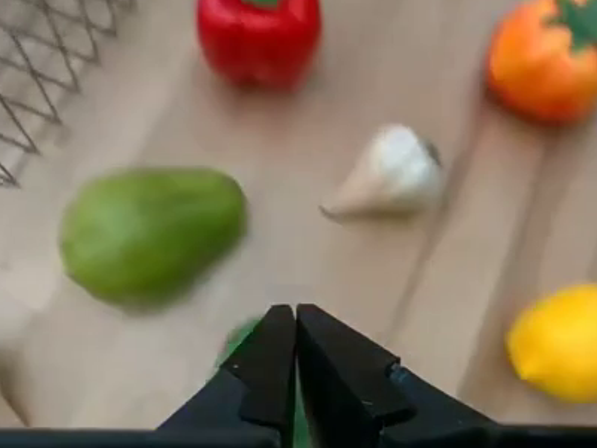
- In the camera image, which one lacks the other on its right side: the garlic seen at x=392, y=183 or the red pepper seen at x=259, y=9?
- The garlic.
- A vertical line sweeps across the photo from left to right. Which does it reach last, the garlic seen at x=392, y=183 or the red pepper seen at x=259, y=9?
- The garlic.
